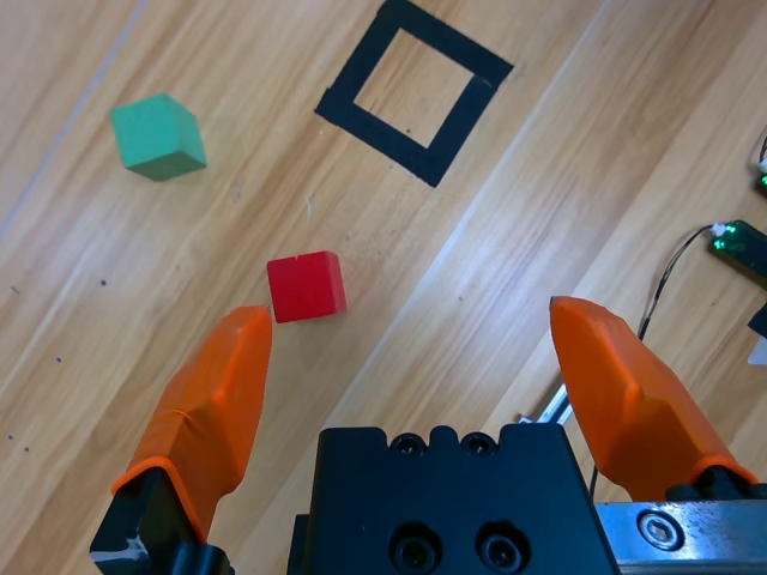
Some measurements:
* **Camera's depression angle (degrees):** 86°
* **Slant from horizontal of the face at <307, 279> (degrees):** 5°
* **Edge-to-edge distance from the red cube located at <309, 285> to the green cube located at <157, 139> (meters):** 0.092 m
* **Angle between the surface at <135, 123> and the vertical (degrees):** 89°
